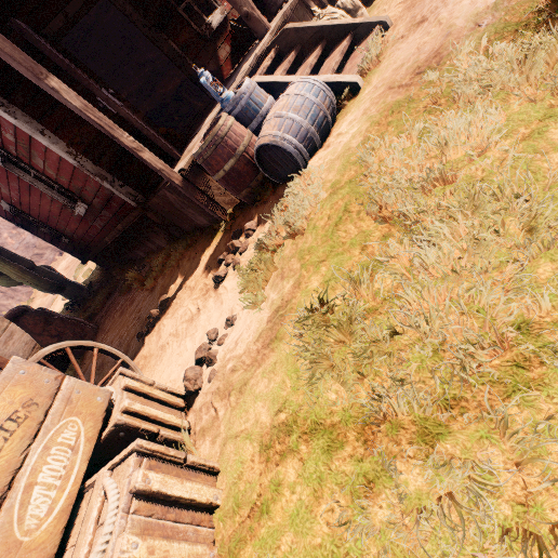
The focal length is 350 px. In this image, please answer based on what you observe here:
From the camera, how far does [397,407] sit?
148 cm

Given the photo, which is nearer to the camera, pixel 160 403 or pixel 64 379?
pixel 64 379

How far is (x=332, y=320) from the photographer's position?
201 centimetres

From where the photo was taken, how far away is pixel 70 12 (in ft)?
19.2

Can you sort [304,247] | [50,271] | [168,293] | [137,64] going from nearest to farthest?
[304,247] < [168,293] < [50,271] < [137,64]

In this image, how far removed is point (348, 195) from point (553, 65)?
1438mm

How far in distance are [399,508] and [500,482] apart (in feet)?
1.37

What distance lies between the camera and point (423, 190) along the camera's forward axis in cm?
212

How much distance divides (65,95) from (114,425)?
3.72 meters

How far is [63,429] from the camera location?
2005 mm

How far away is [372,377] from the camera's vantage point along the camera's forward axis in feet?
5.47

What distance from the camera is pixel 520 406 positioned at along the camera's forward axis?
127cm

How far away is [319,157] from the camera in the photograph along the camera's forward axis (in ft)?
12.0

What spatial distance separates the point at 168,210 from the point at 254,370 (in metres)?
4.38

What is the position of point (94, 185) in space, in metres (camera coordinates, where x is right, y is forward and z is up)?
(-3.13, 6.34, 1.58)

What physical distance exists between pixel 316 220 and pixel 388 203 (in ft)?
2.09

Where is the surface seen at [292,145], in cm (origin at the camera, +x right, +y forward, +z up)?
(15, 365, 135)

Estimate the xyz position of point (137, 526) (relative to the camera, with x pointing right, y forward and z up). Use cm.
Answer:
(-63, 152, -111)

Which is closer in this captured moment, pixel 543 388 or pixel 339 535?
pixel 543 388

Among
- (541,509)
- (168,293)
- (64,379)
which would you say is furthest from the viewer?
(168,293)

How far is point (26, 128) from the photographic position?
18.0 ft

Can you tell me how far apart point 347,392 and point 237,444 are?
740 mm

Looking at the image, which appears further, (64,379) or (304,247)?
(304,247)
